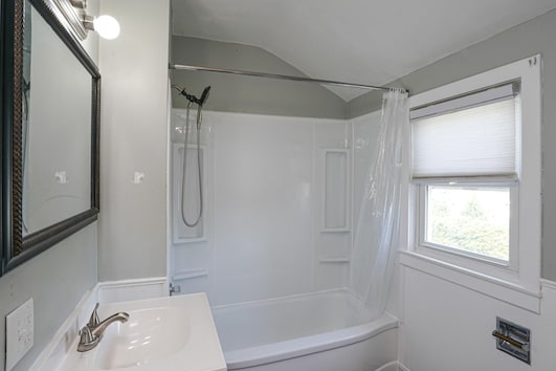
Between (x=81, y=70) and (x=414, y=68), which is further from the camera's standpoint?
(x=414, y=68)

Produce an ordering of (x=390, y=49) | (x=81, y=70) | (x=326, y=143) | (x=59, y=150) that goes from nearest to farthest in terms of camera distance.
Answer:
(x=59, y=150) < (x=81, y=70) < (x=390, y=49) < (x=326, y=143)

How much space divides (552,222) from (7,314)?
2.03 meters

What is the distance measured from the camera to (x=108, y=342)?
4.23 feet

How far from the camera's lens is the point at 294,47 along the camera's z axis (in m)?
2.64

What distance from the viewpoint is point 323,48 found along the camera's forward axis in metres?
2.46

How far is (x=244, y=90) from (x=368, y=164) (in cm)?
133

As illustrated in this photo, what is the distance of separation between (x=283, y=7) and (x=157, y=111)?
1.20 meters

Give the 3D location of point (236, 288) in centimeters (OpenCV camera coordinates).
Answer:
(-38, 94, 282)

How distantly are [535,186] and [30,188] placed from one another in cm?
201

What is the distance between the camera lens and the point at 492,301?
1.65 meters

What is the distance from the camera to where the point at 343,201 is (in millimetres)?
3099

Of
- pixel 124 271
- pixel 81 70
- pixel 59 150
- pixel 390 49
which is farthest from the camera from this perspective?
pixel 390 49

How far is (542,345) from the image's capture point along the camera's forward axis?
142cm

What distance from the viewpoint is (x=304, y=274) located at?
3016 millimetres

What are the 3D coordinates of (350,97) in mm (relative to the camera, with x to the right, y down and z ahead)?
(733, -883, 3035)

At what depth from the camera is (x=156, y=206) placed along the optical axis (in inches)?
67.9

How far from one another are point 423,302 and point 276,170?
1.63 meters

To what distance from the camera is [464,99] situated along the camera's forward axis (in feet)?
5.83

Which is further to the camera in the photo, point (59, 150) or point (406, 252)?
point (406, 252)

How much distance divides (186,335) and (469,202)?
1790 millimetres

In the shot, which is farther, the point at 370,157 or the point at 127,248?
the point at 370,157

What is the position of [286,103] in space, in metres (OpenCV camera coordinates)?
(0.09, -0.80, 2.95)
